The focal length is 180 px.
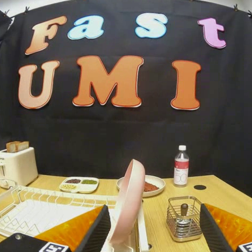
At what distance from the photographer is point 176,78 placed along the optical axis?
0.84 metres

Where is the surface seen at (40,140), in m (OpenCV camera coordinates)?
(-0.465, 0.081, 0.864)

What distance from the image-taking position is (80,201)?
1.651ft

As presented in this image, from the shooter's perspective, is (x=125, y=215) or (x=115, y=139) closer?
(x=125, y=215)

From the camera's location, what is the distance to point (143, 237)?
215mm

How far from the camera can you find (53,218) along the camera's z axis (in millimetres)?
382

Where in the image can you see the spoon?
(183, 214)

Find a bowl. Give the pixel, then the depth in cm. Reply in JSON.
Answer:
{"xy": [155, 186], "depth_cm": 62.8}

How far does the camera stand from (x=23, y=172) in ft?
1.93

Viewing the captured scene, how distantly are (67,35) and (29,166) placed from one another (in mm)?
826

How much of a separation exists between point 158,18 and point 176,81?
0.48 metres

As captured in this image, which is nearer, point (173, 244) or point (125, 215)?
point (125, 215)

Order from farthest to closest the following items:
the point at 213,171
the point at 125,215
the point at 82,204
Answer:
the point at 213,171
the point at 82,204
the point at 125,215

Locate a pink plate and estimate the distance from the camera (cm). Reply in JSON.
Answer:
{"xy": [128, 201], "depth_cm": 22.8}

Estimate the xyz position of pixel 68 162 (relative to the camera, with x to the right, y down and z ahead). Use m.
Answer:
(-0.304, 0.212, 0.858)

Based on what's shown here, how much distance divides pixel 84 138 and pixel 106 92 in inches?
11.20

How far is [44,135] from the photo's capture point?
2.833 feet

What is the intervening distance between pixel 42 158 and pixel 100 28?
0.88m

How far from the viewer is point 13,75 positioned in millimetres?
875

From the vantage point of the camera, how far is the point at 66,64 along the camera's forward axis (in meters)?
0.86
